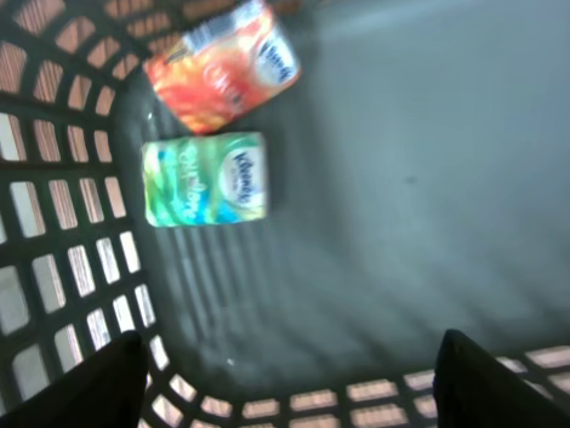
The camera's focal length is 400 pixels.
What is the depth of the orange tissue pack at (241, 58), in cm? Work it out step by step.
Physical size ~ 7.3 cm
Edge pixels: (164, 103), (283, 34)
Size in the image = sqrt((283 - 164)**2 + (103 - 34)**2) = 138 px
Distance = focal length * physical size / size in the image = 400 * 7.3 / 138 = 21.2 cm
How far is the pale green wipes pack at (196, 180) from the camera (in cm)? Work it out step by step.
Physical size ~ 7.3 cm
Edge pixels: (145, 184), (266, 176)
Size in the image = sqrt((266 - 145)**2 + (184 - 176)**2) = 121 px
Distance = focal length * physical size / size in the image = 400 * 7.3 / 121 = 24.1 cm
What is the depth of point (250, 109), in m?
0.240
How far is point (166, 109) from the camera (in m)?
0.257
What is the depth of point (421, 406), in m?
0.214
